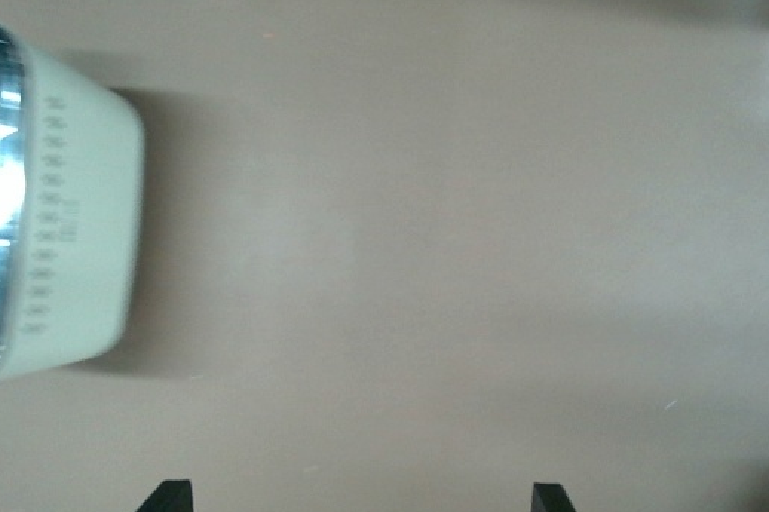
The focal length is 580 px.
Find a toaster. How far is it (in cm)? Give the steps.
Pixel: (28, 149)
Edges: (30, 45), (30, 371)
Size in pixels = 371 − 45 = 326 px
Real size ≈ 23.4 cm
Distance = focal length × real size / size in pixels = 580 × 23.4 / 326 = 41.6 cm
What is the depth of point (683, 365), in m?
0.53
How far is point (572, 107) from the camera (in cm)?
52.3
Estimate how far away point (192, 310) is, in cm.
54.0
